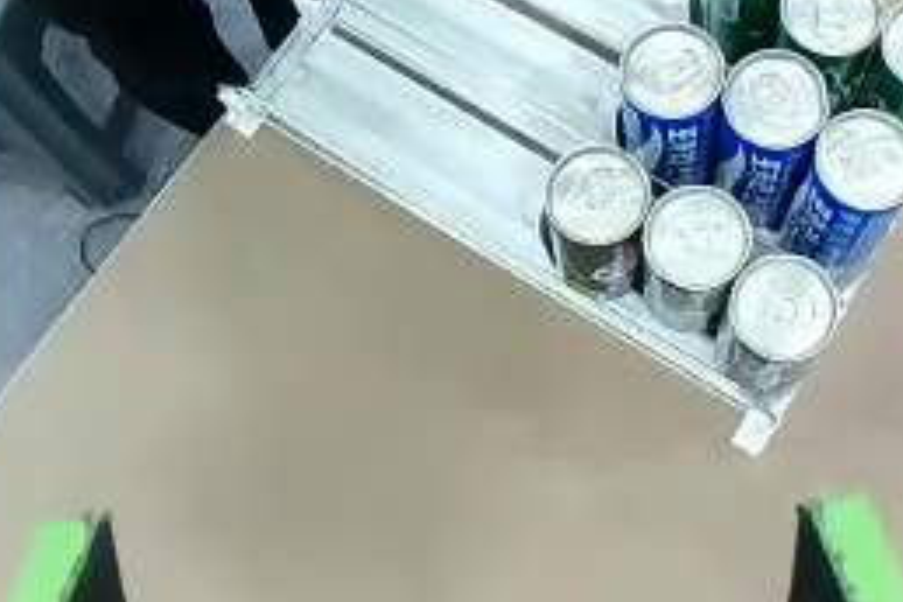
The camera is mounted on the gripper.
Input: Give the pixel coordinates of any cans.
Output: column 761, row 183
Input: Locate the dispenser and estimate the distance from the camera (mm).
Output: column 439, row 33, 780mm
